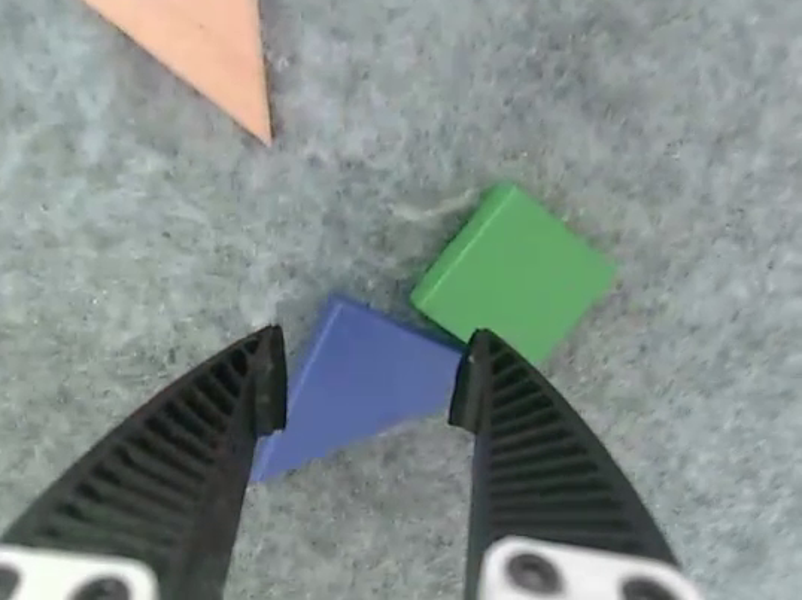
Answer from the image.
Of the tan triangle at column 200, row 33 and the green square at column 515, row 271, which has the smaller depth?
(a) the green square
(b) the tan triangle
b
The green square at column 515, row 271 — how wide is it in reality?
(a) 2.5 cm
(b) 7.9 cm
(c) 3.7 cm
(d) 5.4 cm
c
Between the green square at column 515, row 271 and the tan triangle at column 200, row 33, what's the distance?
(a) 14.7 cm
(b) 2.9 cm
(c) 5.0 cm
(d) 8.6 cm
d
